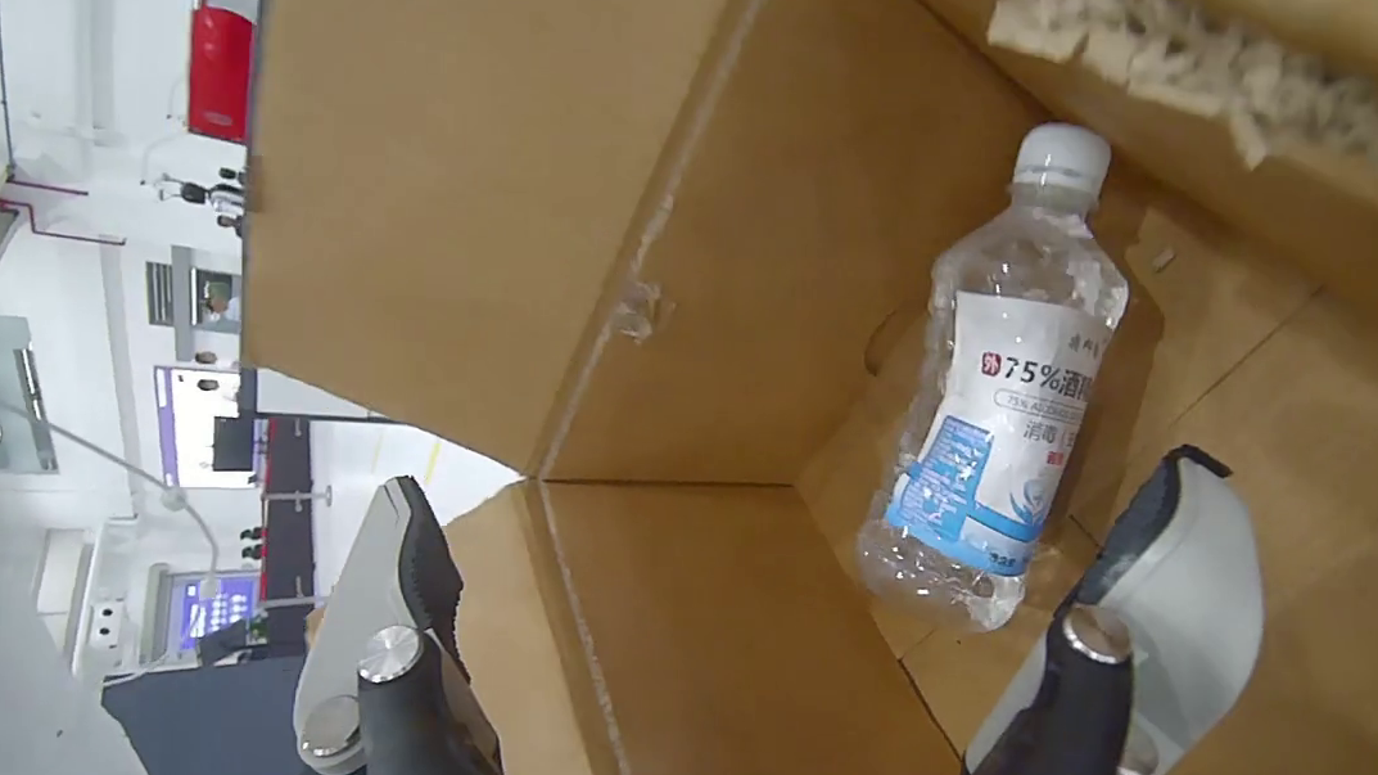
**Judging by the photo, is the box seen at 609,192 more to the left or more to the right than the bottle?**
Left.

**which direction does the box seen at 609,192 need to be dragged to reach the cap seen at 1060,154, right or left?**
Right.

**Judging by the image, which way, down or up, should the bottle go to reach the cap seen at 1060,154?**
Up.

**Does the cap seen at 1060,154 span more than 2 inches in width?**
No.

